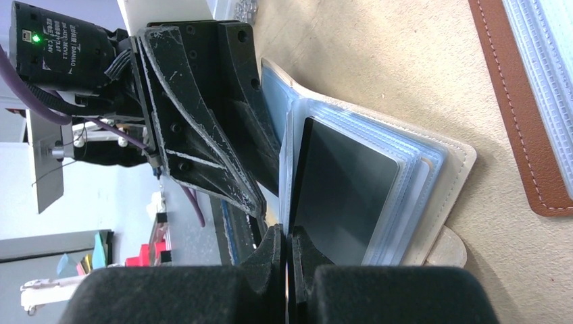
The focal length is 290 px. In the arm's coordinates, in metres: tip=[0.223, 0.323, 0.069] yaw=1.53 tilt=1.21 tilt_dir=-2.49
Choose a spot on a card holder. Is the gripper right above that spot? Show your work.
Card holder: pixel (436, 145)
Where the gripper would land: (347, 230)
Offset right in the picture ≈ 0.052 m
Offset up in the picture ≈ 0.043 m
Picture right, in the arm's axes = (cos(yaw), sin(yaw)) = (cos(1.53), sin(1.53)) = (0.041, 0.999)
Picture up, in the arm's axes = (-sin(yaw), cos(yaw)) = (-0.999, 0.041)
Move = offset right × picture right + offset up × picture up = 0.052 × (0.041, 0.999) + 0.043 × (-0.999, 0.041) = (-0.041, 0.054) m
New position = tip + move = (0.223, 0.323) + (-0.041, 0.054) = (0.182, 0.377) m
Distance to move = √((-0.041)² + 0.054²) = 0.068 m
Lined up (within 0.02 m)? 0.068 ≥ 0.02, so no
